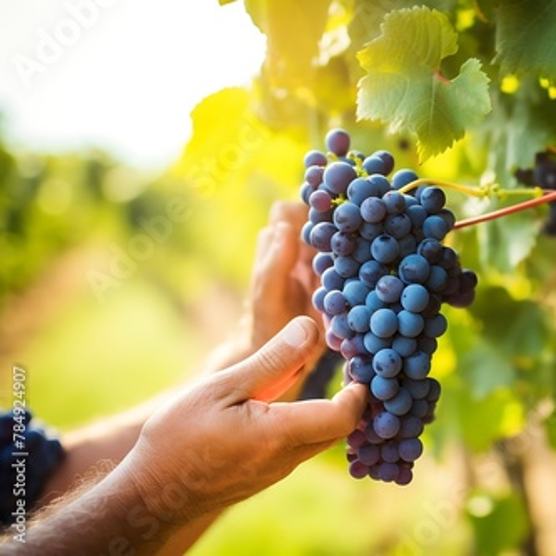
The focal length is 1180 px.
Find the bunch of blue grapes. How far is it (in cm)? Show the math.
Pixel: (381, 293)
Endpoints: (344, 132), (404, 483)
Size in pixels = √((404 - 344)² + (483 - 132)²) = 356 px
Physical size ≈ 19.8 cm
Distance from the camera = focal length · physical size / size in pixels = 1180 · 19.8 / 356 = 65.6 cm
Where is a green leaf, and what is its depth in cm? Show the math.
Pixel: (421, 80)
Endpoints: (384, 19), (454, 141)
Size in pixels = √((454 - 384)² + (141 - 19)²) = 141 px
Physical size ≈ 8.0 cm
Distance from the camera = focal length · physical size / size in pixels = 1180 · 8.0 / 141 = 67.0 cm
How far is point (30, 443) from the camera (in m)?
0.901
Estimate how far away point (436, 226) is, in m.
0.660
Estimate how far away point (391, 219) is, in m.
0.650
